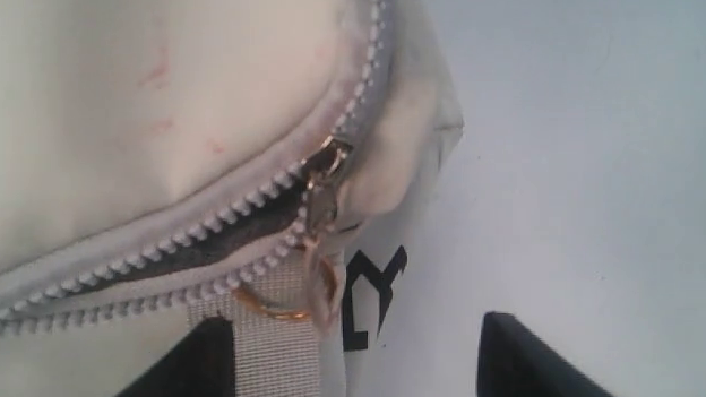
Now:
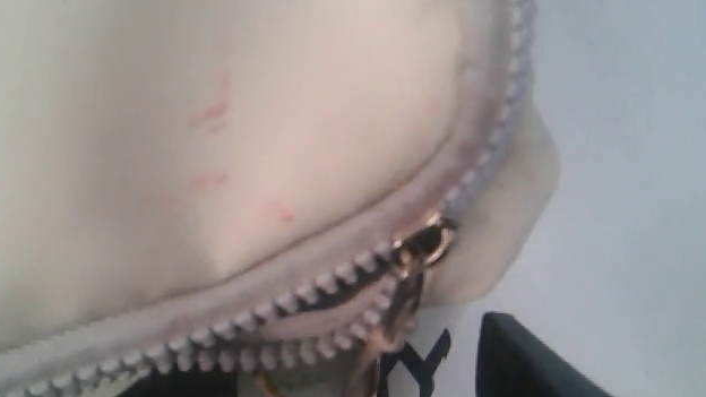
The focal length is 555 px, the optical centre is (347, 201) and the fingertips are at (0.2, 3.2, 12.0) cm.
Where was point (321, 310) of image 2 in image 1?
[260, 223]
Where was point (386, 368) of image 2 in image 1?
[350, 279]
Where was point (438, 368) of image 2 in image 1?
[395, 278]
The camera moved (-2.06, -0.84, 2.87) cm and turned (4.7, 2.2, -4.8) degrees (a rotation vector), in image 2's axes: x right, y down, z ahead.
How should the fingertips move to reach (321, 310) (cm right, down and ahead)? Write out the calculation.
In image 1: (260, 223)
Lens distortion: small
Corrected for the turn = (260, 223) rotated by (-4.7, -2.2, 4.8) degrees = (234, 261)
Parallax in x = 234 - 321 = -87 px
Pixels from centre = 234 - 347 = -113 px
Depth = (focal length * move right - pixels from centre * move ahead) / parallax = (555 * (-2.06) - (-113) * 2.87) / (-87) = (-1143.3 - (-324.31)) / (-87) = -818.99 / (-87) = 9.4 cm
Right of the camera = (x - centre x) * depth / focal length = (321 - 347) * 9.4 / 555 = -0.4 cm
Down from the camera = (y - centre y) * depth / focal length = (310 - 201) * 9.4 / 555 = 1.8 cm
From the fingertips = (right, down, depth) - fingertips = (-0.4, 1.8, 9.4) - (0.2, 3.2, 12.0) = (-0.6, -1.4, -2.6) cm
Would closing now pinch that exact spot? no
